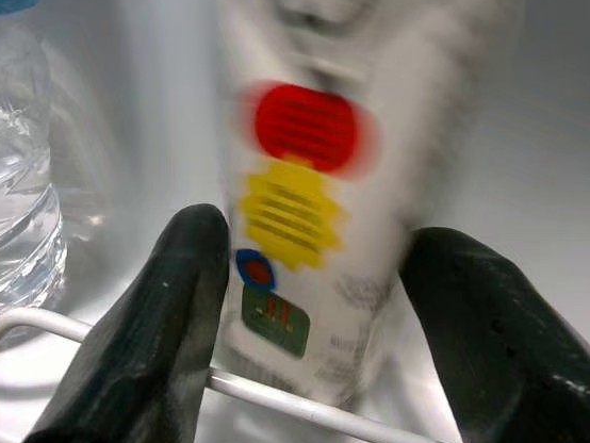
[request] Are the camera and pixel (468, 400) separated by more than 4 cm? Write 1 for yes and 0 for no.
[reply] 1
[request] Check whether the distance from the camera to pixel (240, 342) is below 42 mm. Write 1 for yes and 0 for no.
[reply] 0
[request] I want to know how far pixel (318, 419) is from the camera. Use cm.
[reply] approximately 8.2 cm
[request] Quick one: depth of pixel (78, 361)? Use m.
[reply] approximately 0.059 m
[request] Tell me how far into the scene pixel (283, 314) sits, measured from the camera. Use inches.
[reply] approximately 3.5 in
